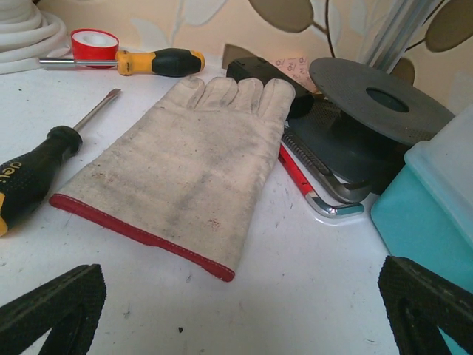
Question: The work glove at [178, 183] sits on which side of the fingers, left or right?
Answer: Confirmed: left.

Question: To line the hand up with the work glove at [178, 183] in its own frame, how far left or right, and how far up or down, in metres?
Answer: You'd move 0.046 metres left and 0.032 metres down.

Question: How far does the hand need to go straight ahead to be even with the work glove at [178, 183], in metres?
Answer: Around 0.124 metres forward.

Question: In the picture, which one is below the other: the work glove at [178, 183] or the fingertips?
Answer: In the picture, the fingertips are below the work glove at [178, 183].

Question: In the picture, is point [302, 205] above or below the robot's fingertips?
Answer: Point [302, 205] appears above the robot's fingertips in the picture.

